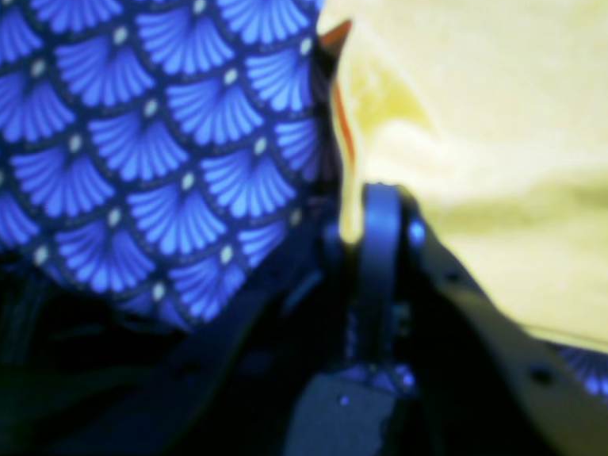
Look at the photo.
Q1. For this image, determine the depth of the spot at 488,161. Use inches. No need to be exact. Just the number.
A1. 5

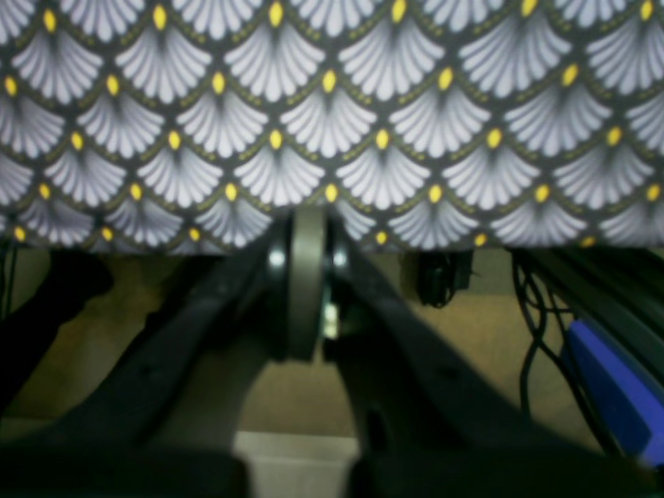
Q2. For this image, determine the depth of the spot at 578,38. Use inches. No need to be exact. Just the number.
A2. 5

